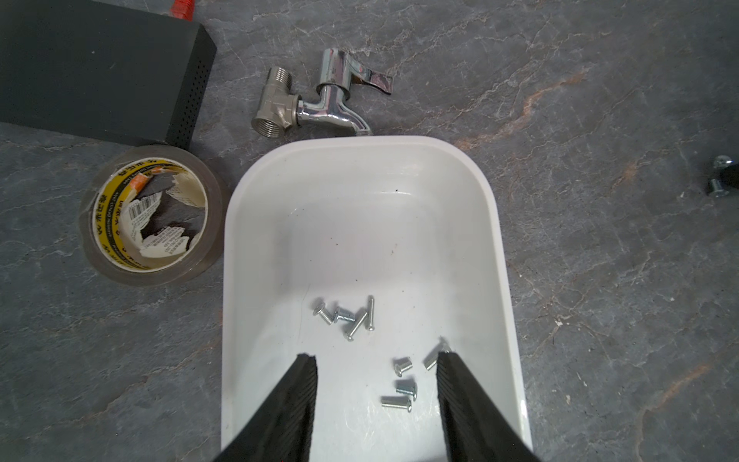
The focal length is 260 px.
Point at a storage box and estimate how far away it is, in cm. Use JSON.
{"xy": [360, 167], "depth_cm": 18.5}
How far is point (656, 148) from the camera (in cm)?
25.2
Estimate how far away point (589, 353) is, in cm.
21.4
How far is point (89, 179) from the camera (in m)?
0.21
